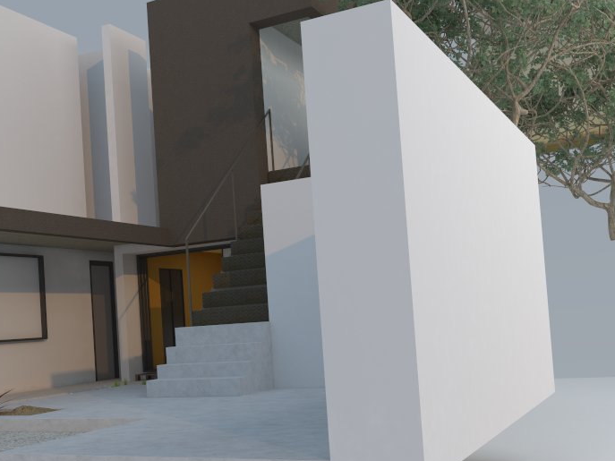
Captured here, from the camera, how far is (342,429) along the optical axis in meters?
3.89

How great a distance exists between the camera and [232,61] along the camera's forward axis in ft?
38.0

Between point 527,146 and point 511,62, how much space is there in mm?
3159

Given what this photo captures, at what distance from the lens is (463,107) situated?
515 centimetres

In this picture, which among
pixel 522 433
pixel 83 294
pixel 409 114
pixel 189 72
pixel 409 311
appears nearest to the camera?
pixel 409 311

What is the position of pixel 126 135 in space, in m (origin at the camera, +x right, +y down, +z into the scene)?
(-2.98, -1.56, 13.07)

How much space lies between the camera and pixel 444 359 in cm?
419

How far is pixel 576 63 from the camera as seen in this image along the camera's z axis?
43.8 feet

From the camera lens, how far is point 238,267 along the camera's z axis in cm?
990

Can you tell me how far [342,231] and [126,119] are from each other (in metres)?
9.86

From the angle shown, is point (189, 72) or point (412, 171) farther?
point (189, 72)

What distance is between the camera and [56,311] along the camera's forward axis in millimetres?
12218

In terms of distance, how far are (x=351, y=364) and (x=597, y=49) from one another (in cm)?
1287

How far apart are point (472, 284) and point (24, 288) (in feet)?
28.0

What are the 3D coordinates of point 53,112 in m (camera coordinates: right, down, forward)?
(-4.09, -1.90, 12.73)

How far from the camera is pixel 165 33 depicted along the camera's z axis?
12128 millimetres

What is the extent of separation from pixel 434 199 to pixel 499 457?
431 centimetres

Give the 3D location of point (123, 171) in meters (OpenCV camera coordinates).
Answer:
(-2.99, -0.96, 12.89)

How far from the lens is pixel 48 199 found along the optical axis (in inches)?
487

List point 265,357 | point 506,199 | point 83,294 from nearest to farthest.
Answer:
point 506,199
point 265,357
point 83,294

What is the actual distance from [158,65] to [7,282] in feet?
13.0

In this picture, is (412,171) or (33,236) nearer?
(412,171)

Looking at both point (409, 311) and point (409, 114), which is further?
point (409, 114)
